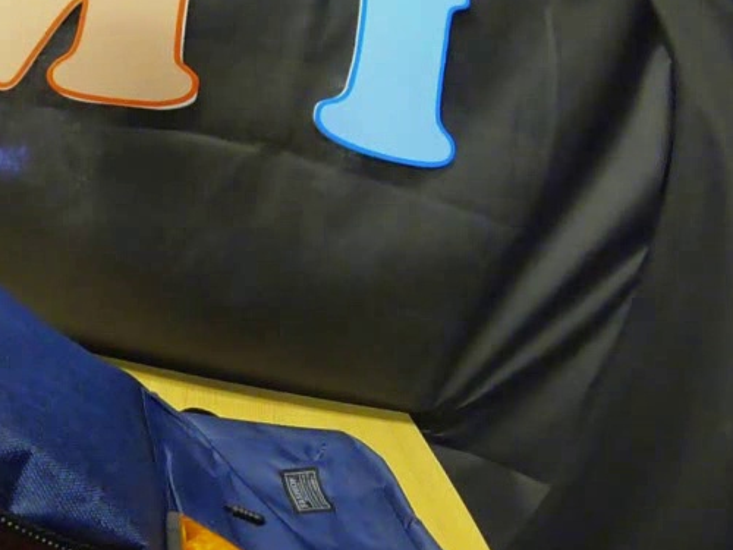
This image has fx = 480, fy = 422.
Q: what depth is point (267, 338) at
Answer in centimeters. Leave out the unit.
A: 53.9
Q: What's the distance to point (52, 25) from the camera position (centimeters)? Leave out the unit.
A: 33.2
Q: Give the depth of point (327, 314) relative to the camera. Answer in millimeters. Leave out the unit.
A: 550
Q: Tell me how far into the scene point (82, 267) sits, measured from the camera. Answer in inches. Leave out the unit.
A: 17.6
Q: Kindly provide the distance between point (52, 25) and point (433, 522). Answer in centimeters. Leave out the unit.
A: 68.7
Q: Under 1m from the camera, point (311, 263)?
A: yep
